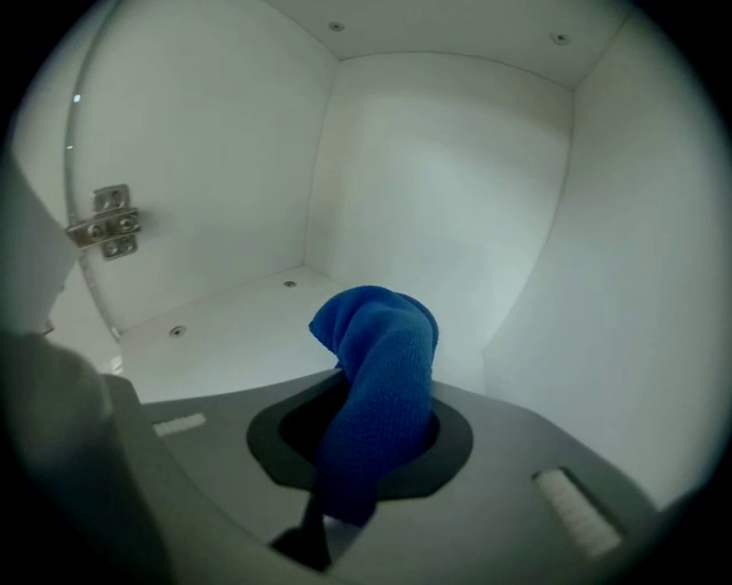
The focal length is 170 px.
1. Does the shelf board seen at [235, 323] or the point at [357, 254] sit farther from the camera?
point at [357, 254]
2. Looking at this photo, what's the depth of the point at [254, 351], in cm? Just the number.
11.2
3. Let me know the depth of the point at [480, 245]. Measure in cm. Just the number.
14.6
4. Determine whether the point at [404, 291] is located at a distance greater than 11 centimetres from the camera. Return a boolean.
true
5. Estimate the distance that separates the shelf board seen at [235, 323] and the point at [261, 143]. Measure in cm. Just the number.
17.2
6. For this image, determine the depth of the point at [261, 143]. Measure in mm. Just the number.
123
